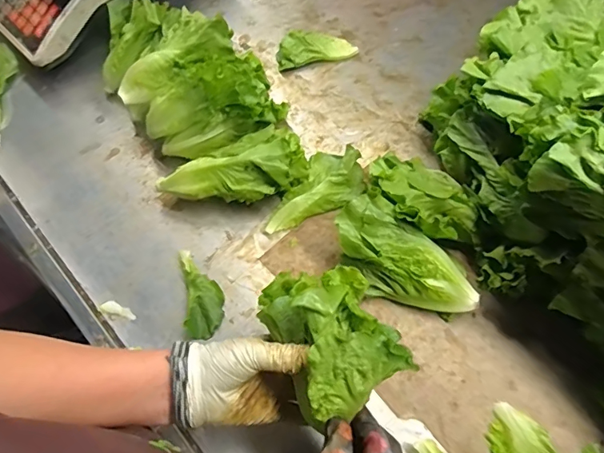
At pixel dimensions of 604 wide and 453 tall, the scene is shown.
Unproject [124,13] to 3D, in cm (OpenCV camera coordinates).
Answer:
(-24.2, -29.0, 61.0)

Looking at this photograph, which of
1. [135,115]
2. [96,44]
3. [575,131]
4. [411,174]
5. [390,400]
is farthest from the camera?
[96,44]

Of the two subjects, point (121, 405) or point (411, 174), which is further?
point (411, 174)

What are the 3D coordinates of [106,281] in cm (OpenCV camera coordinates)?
(-22.2, 6.3, 50.3)

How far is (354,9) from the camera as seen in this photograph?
681 millimetres

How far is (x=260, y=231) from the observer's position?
0.528 m

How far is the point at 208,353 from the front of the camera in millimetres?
362

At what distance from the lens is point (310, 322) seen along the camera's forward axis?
342 millimetres

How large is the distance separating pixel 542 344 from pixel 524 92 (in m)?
0.260

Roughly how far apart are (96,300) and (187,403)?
207 mm

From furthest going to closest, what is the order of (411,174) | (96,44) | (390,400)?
(96,44) > (411,174) > (390,400)

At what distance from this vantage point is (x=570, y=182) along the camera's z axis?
13.47 inches

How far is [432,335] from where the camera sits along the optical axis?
0.486 meters

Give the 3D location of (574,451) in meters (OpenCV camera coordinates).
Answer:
(0.270, 0.223, 0.445)

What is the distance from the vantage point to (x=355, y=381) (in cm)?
33.7

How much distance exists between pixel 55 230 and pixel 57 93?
21.7 centimetres

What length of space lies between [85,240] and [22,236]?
0.066 m

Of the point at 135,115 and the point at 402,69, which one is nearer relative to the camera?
the point at 135,115

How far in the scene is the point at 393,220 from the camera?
475 mm

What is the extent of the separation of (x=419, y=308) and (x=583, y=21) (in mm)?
336

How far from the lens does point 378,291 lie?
1.613 feet

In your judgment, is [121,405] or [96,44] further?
[96,44]

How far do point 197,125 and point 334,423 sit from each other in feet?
1.198
